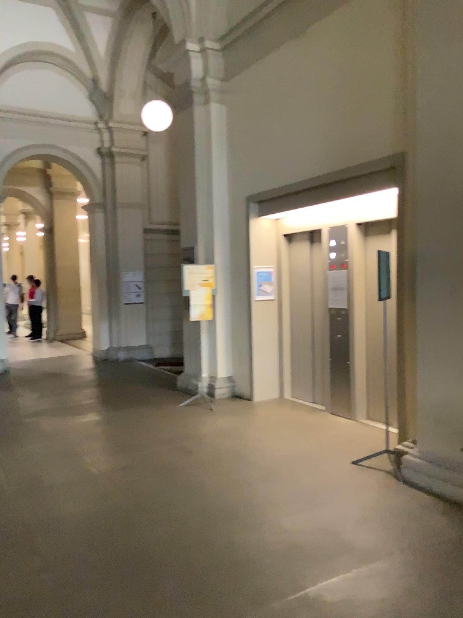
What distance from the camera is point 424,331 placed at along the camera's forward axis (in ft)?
12.7

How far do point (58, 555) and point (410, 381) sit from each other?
2.82 metres

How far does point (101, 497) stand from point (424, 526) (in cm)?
224

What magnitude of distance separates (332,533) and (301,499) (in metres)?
0.50

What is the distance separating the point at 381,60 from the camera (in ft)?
15.4

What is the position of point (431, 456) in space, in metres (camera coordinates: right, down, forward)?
(1.49, 1.14, 3.79)

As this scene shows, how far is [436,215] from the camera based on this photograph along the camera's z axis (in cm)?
369

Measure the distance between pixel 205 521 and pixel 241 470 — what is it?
90cm

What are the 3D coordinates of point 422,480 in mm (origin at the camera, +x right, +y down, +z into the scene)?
(1406, 1306, 3750)

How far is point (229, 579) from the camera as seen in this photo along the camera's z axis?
272 cm

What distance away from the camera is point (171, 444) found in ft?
16.0

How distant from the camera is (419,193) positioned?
3871 millimetres

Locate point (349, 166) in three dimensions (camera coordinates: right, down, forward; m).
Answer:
(1.14, -1.30, 4.89)

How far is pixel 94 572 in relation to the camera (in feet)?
9.22

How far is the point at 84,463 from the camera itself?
4.44 metres

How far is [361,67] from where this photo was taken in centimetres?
488

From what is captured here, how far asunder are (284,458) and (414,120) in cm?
297
